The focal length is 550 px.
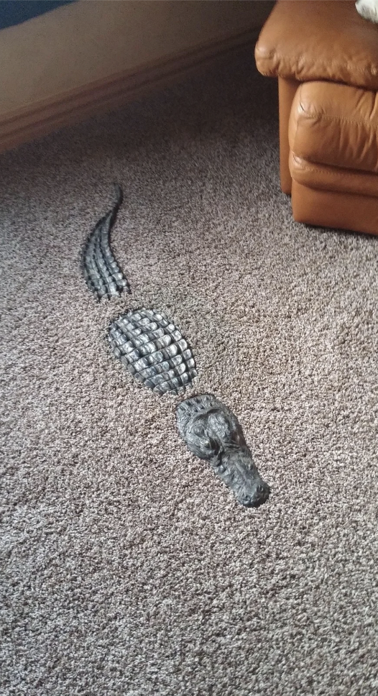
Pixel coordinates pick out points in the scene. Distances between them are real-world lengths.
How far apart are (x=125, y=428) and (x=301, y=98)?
3.47 feet

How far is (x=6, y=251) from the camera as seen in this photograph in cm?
197

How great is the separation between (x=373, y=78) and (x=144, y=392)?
3.53 ft

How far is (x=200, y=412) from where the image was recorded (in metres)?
1.45

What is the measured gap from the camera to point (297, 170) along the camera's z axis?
5.62ft

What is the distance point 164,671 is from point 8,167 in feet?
6.35

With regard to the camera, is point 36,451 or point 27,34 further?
point 27,34

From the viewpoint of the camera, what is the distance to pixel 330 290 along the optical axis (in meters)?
1.74

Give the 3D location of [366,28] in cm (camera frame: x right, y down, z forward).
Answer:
(51, -93, 160)

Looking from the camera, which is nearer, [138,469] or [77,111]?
[138,469]

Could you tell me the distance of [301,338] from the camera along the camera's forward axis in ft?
5.36

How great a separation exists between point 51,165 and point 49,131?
272mm

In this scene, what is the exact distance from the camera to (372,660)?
3.56 feet

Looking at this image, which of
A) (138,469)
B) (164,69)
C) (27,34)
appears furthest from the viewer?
(164,69)

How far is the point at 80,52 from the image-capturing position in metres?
2.36

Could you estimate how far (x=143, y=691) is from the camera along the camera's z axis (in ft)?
3.57

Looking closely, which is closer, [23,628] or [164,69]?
[23,628]

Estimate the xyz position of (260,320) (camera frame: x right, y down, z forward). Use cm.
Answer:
(22, -8, 169)

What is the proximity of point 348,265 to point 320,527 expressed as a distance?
0.89 meters

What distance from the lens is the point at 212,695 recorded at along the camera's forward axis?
1.06m

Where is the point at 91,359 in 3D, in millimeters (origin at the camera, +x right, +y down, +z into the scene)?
(-289, 33, 1642)

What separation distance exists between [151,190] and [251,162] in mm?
417

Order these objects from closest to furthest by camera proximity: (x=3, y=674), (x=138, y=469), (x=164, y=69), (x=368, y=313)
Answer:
(x=3, y=674)
(x=138, y=469)
(x=368, y=313)
(x=164, y=69)
